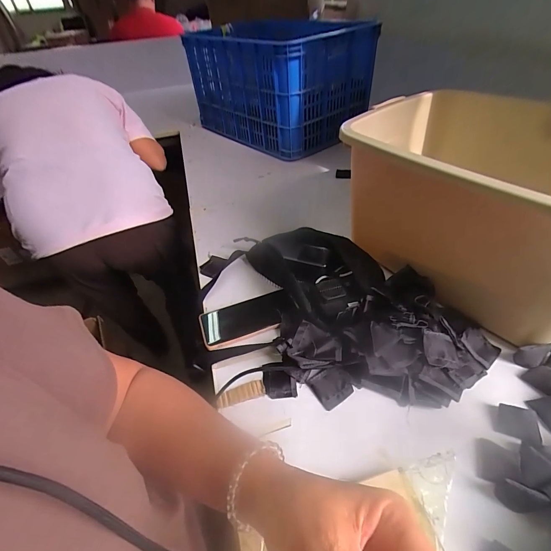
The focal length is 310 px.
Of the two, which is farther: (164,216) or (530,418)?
(164,216)

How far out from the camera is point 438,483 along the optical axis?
329mm

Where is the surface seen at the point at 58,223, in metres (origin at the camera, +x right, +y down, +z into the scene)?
(-0.493, -0.118, 0.712)

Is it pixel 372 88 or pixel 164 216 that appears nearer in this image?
pixel 164 216

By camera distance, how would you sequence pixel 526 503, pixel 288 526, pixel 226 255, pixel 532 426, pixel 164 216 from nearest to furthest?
pixel 288 526 < pixel 526 503 < pixel 532 426 < pixel 226 255 < pixel 164 216

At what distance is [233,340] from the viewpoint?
0.503 meters

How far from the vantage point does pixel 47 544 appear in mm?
150

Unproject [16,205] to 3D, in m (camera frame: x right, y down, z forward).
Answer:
(-0.584, -0.157, 0.707)

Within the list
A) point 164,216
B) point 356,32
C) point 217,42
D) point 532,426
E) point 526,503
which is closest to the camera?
point 526,503

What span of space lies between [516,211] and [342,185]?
2.081 ft

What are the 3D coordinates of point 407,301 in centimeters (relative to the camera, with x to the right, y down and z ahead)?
(21.6, 4.3, 51.2)

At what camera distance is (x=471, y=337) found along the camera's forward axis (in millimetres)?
458

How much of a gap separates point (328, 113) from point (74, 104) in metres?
0.745

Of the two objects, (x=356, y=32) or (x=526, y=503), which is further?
(x=356, y=32)

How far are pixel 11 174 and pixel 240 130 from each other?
0.778 m

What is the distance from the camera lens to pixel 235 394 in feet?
1.458

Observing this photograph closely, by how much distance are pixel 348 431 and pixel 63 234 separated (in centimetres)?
72.1

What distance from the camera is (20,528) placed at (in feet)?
0.479

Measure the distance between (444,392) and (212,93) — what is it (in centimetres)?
133.1

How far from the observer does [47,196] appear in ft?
2.366

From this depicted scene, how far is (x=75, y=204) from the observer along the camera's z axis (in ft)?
2.412

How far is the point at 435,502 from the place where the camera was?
320 mm

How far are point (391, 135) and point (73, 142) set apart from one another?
0.780 m
